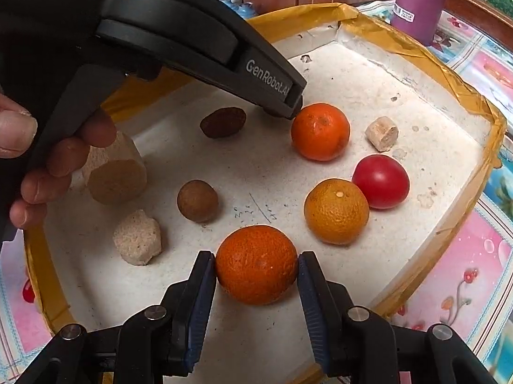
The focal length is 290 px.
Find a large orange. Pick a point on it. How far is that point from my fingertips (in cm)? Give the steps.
Where the fingertips would meet: at (255, 264), depth ≈ 12.9 cm
Large orange: at (256, 259), depth ≈ 11.1 cm
Ahead = object depth - fingertip depth = 11.1 - 12.9 = -1.8 cm
Right of the fingertips ≈ 0.0 cm
Down from the fingertips ≈ -0.7 cm
Distance = √(ahead² + right² + down²) = √((-1.8)² + 0.0² + (-0.7)²) = 1.9 cm
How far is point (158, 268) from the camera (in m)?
0.138
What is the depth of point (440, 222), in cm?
14.4
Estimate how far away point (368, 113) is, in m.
0.200
